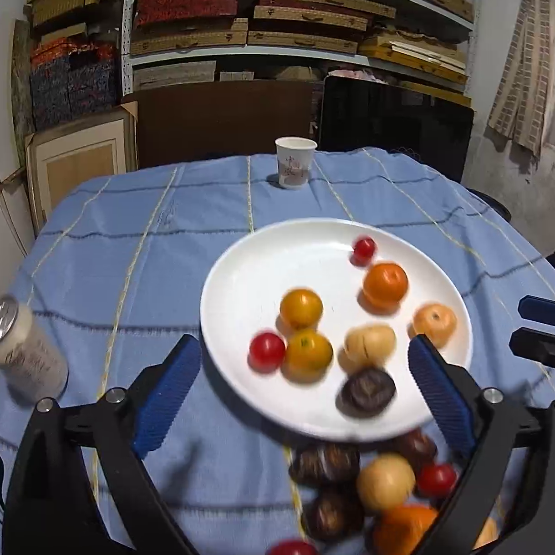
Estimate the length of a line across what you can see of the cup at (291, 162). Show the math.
True size ≈ 6.0 cm
Endpoints: (277, 162), (312, 162)
Size in the image = 312 - 277 = 35 px
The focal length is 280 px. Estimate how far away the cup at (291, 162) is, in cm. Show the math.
Distance = focal length · true size / size in the image = 280 · 6.0 / 35 = 48.0 cm
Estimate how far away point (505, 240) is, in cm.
41.9
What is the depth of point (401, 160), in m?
0.677
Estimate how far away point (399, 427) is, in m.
0.158
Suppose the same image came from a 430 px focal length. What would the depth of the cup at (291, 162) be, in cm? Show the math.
Distance = focal length · true size / size in the image = 430 · 6.0 / 35 = 73.7 cm
